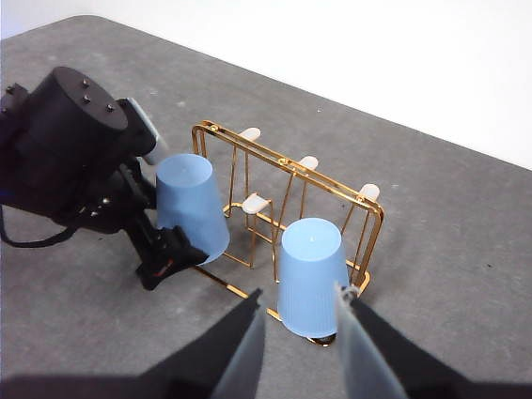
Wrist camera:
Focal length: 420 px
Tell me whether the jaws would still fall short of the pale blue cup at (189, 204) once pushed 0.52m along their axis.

nope

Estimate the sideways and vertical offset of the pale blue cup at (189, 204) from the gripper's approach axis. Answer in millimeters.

The gripper should go 114mm to the left and 65mm down.

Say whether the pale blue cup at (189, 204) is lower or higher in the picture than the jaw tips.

The pale blue cup at (189, 204) is higher in the picture.

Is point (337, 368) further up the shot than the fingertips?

Nope.

